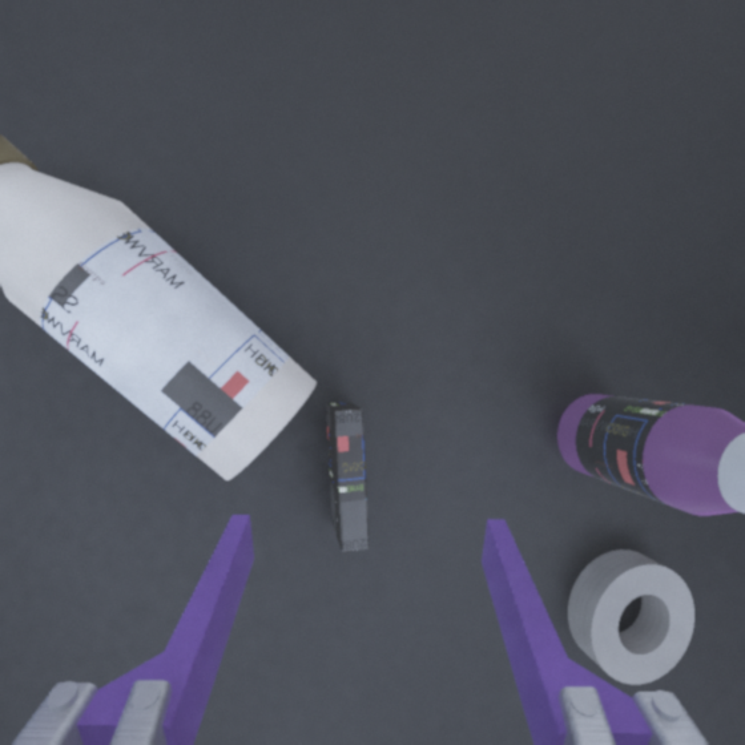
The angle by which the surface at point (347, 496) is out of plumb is 88 deg.
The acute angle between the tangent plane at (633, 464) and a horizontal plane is 90 deg.
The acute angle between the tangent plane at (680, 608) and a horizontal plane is 0 deg.
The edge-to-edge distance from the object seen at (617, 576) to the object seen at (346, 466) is 129 millimeters.
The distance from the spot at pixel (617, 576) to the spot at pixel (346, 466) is 159 millimeters.
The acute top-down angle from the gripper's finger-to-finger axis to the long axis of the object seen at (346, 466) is 86 deg.
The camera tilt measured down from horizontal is 77 deg.
